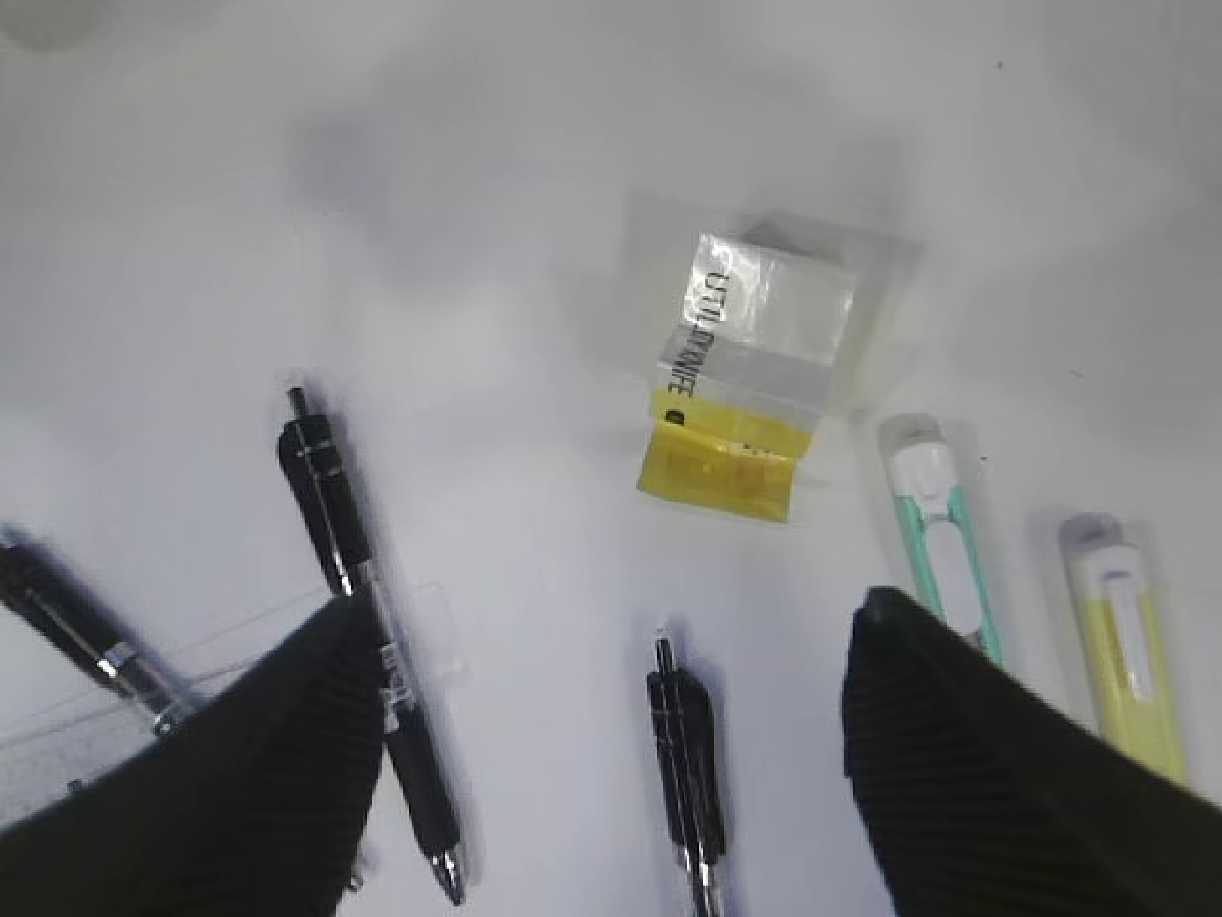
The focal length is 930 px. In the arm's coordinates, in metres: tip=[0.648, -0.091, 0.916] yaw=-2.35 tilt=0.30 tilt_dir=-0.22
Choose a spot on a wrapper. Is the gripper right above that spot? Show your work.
Wrapper: pixel (743, 390)
Going straight down, the gripper lands at: (675, 442)
Gap right in the image ≈ 0.017 m
Gap up in the image ≈ 0.017 m
Image right, in the arm's axes = (cos(yaw), sin(yaw)) = (cos(-2.35), sin(-2.35)) = (-0.703, -0.711)
Image up, in the arm's axes = (-sin(yaw), cos(yaw)) = (0.711, -0.703)
Move = gap right × image right + gap up × image up = 0.017 × (-0.703, -0.711) + 0.017 × (0.711, -0.703) = (0.000, -0.024) m
New position = tip + move = (0.648, -0.091) + (0.000, -0.024) = (0.648, -0.115) m
Distance to move = √(0.000² + (-0.024)²) = 0.024 m
Lined up (within 0.02 m)? 0.024 ≥ 0.02, so no
